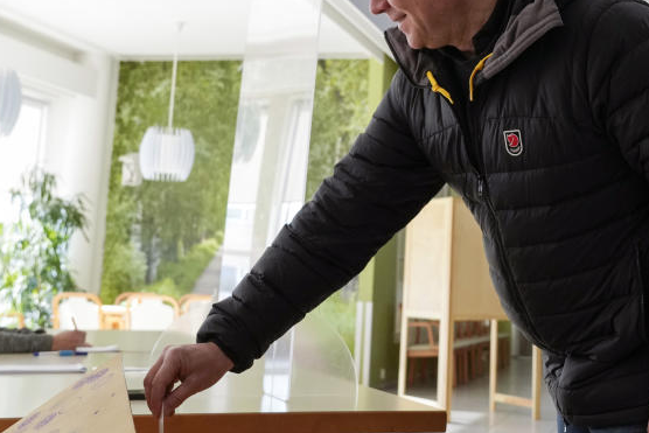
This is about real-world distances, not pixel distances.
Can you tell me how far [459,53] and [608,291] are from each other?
0.42 metres

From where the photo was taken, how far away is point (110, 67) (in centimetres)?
944

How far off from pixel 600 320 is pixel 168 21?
24.2ft

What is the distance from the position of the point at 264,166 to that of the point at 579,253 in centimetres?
150

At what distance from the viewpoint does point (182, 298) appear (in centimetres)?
868

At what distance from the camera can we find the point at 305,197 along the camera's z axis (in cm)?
267

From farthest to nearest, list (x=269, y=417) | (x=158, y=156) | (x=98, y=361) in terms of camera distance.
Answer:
(x=158, y=156) → (x=98, y=361) → (x=269, y=417)

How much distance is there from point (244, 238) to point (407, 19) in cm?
133

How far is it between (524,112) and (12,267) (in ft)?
25.3

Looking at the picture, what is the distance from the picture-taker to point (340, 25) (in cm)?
706

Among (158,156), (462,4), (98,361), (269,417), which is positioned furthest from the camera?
(158,156)

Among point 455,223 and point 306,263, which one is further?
point 455,223

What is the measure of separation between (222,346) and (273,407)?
39 cm

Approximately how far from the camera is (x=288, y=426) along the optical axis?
64.8 inches

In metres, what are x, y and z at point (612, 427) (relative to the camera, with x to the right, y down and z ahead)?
(0.39, 0.28, 1.25)

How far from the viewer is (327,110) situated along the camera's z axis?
2.93 metres

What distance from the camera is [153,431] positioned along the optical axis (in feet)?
4.95

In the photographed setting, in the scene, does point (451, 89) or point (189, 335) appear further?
point (189, 335)

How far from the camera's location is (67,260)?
878cm

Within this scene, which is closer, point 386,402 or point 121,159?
point 386,402

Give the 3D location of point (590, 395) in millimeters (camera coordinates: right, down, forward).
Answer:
(359, 241, 1253)

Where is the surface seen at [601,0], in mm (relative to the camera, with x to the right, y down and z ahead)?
(374, -291, 1225)

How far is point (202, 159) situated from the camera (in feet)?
30.5
